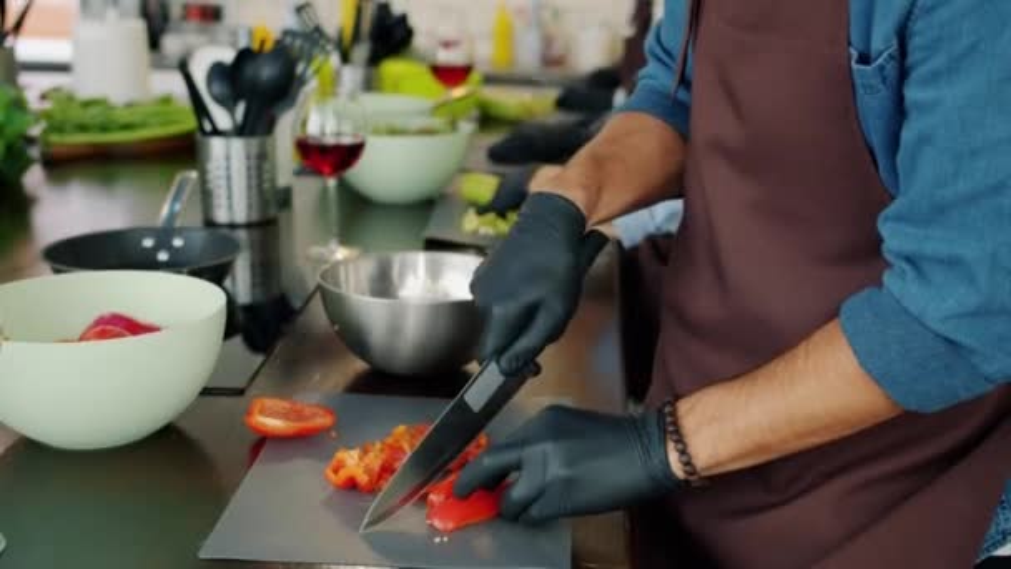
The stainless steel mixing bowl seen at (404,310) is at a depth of 1647 mm.
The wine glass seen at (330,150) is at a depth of 2184 mm.
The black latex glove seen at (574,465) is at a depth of 1458 mm.
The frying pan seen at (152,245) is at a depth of 1859 mm.
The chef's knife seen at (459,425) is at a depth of 1489 mm.
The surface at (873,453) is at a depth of 1525 mm.
